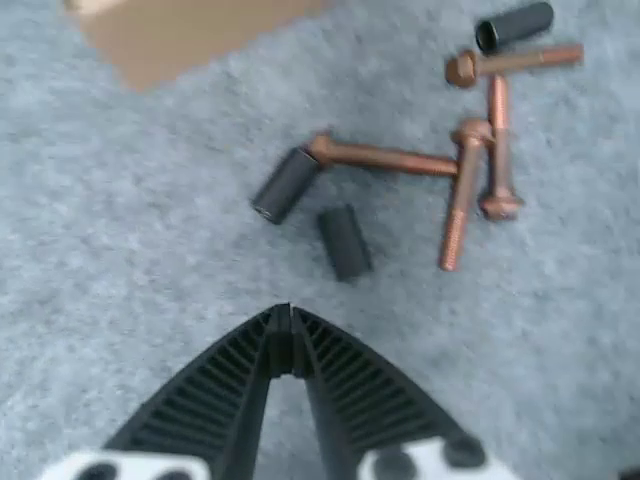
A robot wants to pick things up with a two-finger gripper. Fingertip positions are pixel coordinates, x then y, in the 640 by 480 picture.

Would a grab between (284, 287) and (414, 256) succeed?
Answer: Yes

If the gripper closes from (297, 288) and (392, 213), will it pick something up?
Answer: Yes

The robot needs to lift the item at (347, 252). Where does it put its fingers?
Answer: [[303, 257], [380, 230]]

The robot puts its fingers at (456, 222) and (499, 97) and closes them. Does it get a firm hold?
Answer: No

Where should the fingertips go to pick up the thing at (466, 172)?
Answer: [[425, 126], [499, 245]]

